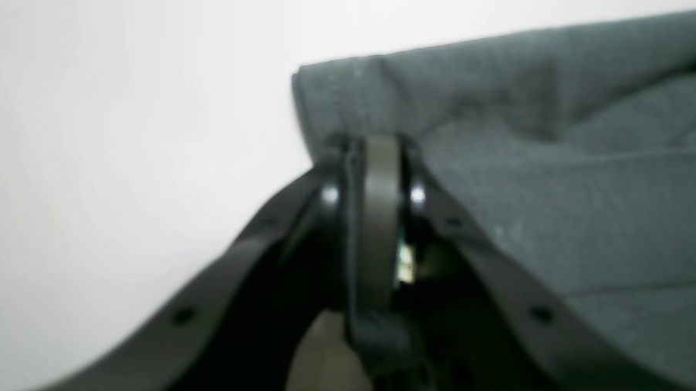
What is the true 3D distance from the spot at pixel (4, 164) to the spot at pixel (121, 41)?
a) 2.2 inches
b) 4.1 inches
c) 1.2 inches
a
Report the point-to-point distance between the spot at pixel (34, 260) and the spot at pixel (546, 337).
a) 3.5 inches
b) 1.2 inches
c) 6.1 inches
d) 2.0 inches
c
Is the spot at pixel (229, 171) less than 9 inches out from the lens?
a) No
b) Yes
b
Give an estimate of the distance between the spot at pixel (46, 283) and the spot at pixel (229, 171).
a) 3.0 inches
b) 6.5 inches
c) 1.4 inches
a
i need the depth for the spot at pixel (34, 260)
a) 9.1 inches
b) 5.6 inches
b
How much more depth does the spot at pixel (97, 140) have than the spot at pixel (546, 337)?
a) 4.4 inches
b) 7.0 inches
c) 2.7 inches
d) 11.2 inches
c
